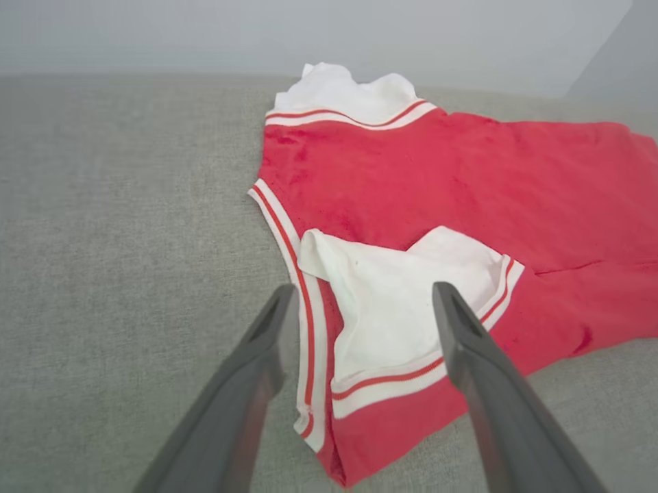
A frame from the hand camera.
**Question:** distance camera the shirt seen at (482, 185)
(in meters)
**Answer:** 0.269 meters

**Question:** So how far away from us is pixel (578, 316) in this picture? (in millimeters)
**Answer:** 204 millimeters

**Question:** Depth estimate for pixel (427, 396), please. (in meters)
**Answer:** 0.172 meters

